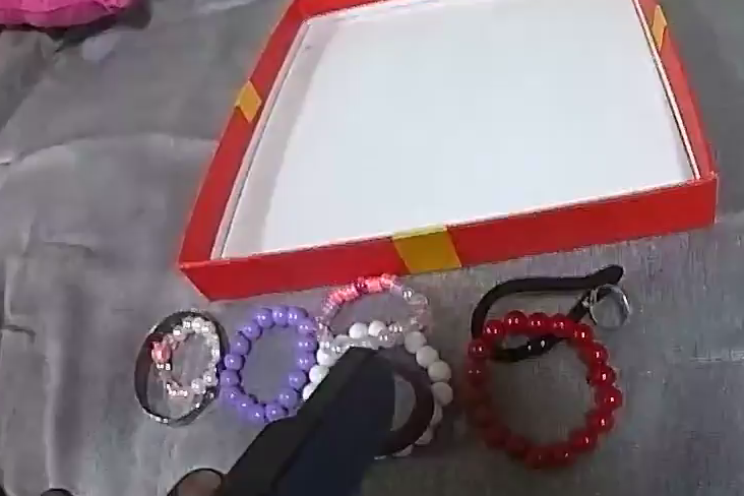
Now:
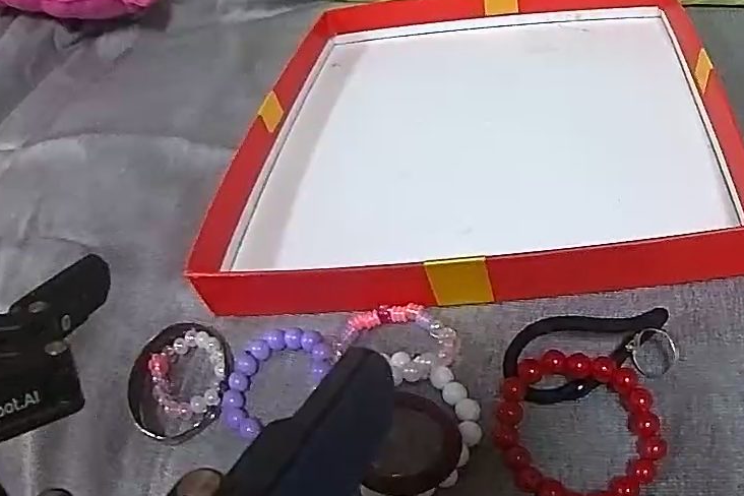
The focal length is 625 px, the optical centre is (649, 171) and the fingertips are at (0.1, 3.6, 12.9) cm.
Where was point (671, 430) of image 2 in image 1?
[627, 381]
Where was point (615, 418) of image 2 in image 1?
[575, 372]
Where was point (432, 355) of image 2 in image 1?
[405, 321]
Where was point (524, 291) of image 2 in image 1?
[489, 254]
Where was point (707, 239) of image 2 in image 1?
[661, 195]
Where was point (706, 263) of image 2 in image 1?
[661, 218]
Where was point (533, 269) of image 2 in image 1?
[495, 234]
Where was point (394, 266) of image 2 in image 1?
[368, 241]
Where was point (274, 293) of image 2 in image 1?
[261, 274]
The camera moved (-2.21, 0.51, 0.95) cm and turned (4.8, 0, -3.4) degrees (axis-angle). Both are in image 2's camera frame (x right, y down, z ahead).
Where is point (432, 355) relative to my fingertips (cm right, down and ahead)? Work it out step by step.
Match in image 1: (405, 321)
Lens distortion: too large to triangulate
Depth: about 22.9 cm
Right of the camera: about -8.6 cm
Down from the camera: about 7.3 cm
From the fingertips = (right, down, depth) - fingertips = (-8.6, 7.3, 22.9) - (0.1, 3.6, 12.9) = (-8.7, 3.7, 10.0) cm
Between the fingers? no
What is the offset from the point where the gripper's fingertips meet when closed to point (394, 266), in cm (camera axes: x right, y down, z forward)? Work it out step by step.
Match in image 1: (368, 241)
Lens distortion: too large to triangulate
Depth: about 23.6 cm
Right of the camera: about -10.3 cm
Down from the camera: about 3.9 cm
From the fingertips = (right, down, depth) - fingertips = (-10.3, 3.9, 23.6) - (0.1, 3.6, 12.9) = (-10.4, 0.3, 10.7) cm
Between the fingers? no
